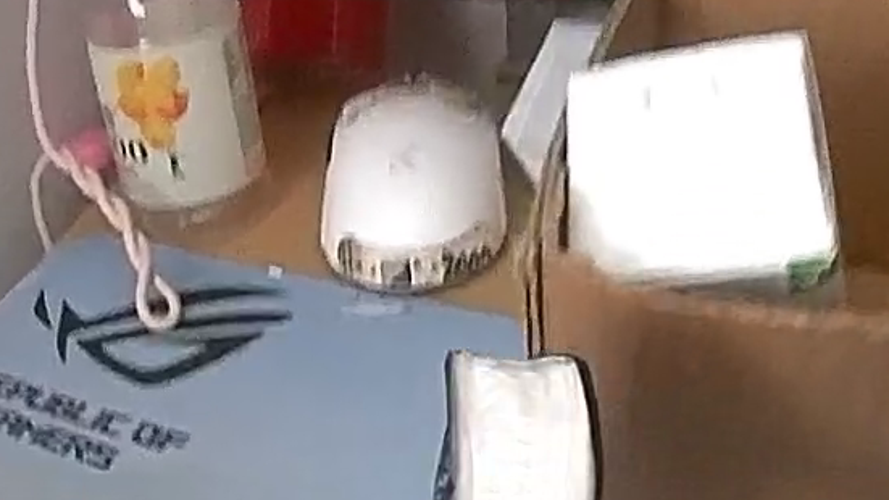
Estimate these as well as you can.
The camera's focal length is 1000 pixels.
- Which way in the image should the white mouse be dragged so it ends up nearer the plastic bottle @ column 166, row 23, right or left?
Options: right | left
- left
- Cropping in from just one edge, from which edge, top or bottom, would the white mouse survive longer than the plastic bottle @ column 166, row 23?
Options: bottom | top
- top
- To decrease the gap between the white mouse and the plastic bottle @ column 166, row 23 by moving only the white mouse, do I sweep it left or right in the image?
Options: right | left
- left
